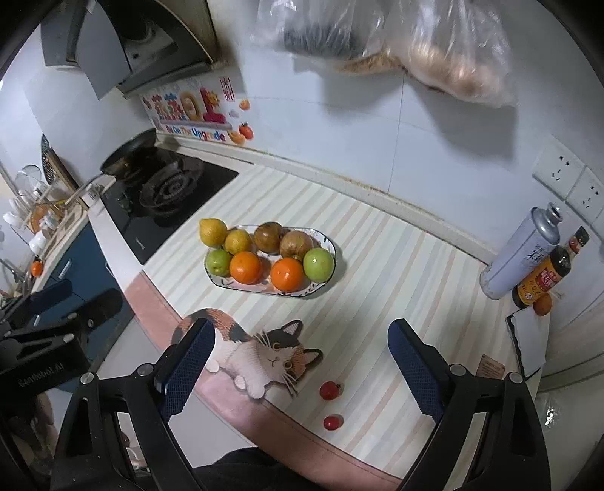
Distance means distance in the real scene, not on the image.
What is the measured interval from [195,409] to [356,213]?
1248mm

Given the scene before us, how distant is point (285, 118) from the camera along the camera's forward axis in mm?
503

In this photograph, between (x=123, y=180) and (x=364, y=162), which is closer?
(x=364, y=162)

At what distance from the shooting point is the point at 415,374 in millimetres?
79

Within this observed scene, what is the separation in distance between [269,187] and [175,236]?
11.64 inches

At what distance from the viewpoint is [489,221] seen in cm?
36.0

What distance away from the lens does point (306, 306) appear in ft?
1.418

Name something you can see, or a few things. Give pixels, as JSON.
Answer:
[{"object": "oval patterned plate", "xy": [328, 242]}, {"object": "gas canister", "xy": [523, 253]}, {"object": "egg", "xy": [543, 304]}, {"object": "sauce bottle", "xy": [547, 272]}]

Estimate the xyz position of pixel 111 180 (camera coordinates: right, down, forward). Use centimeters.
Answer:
(-100.0, -40.2, 88.2)

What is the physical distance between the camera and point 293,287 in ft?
1.356

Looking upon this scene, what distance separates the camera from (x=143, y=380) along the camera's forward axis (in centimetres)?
6.1

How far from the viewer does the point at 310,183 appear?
2.028 ft

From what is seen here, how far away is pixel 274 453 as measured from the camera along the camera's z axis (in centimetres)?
28.7

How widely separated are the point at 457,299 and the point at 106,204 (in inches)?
50.47

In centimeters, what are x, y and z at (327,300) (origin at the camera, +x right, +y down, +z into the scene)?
(5.2, 8.3, 43.4)

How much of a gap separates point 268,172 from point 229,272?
0.360 metres

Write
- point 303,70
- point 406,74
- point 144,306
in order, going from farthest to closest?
1. point 144,306
2. point 303,70
3. point 406,74
